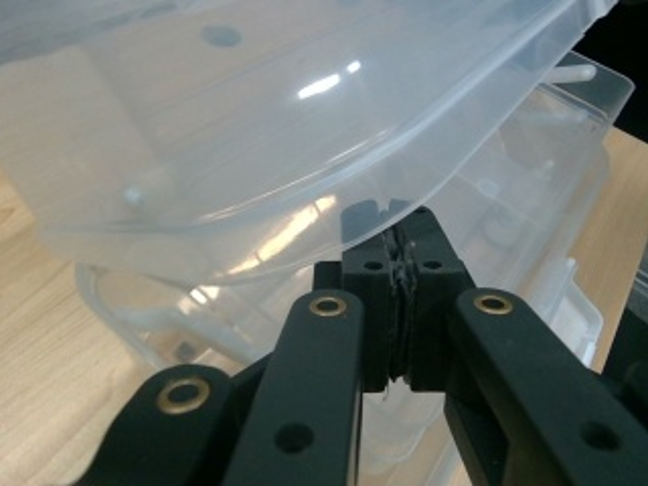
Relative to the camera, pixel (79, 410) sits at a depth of 26 centimeters.
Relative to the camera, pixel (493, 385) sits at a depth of 6 centimeters.
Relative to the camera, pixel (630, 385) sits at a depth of 6 centimeters.
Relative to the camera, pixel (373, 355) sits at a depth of 9 centimeters.
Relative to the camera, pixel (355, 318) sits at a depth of 7 centimeters.
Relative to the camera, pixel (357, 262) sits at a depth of 9 centimeters.
